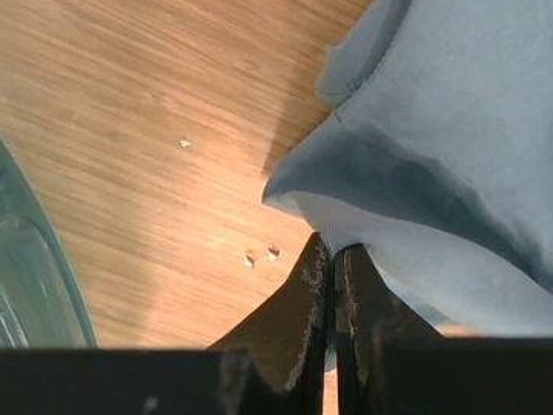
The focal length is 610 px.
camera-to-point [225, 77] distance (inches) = 10
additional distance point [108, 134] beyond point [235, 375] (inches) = 8
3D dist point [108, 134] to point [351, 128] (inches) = 4
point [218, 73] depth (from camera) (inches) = 10
